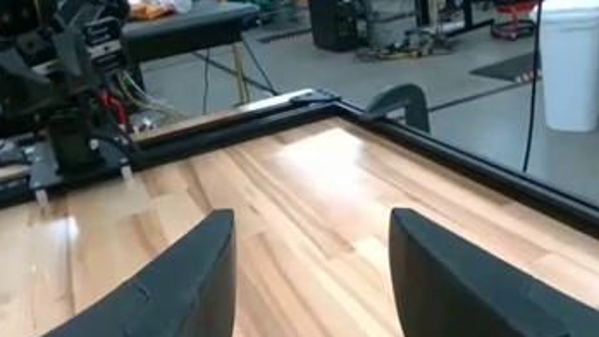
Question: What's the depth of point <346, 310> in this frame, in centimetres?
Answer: 41.1

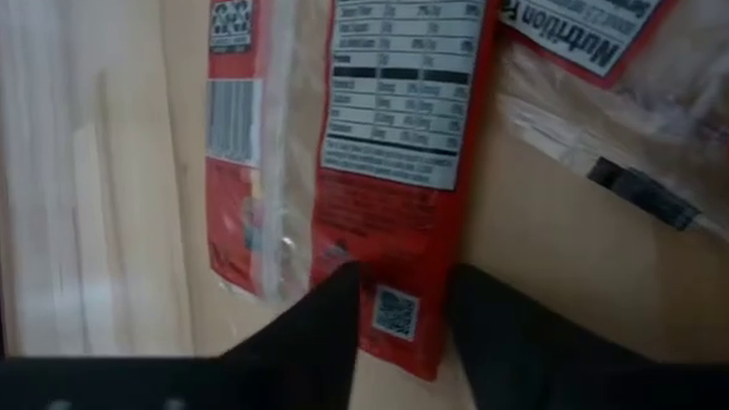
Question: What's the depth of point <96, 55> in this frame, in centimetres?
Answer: 21.3

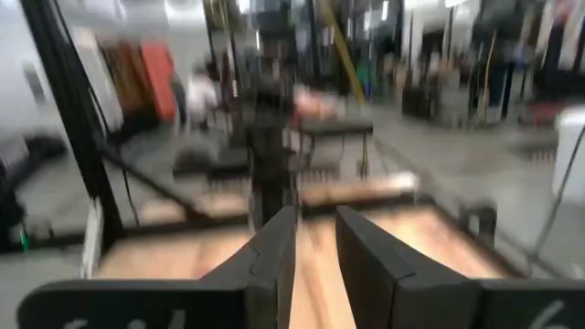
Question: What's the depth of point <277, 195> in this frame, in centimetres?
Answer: 65.8

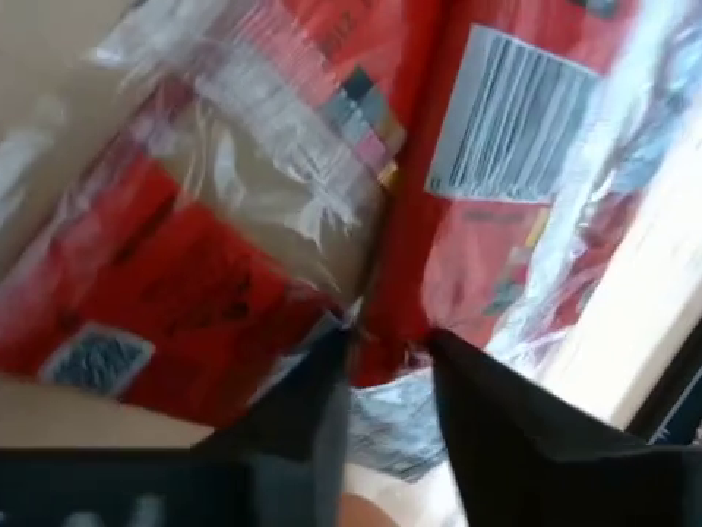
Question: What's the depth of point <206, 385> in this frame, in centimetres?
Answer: 10.1

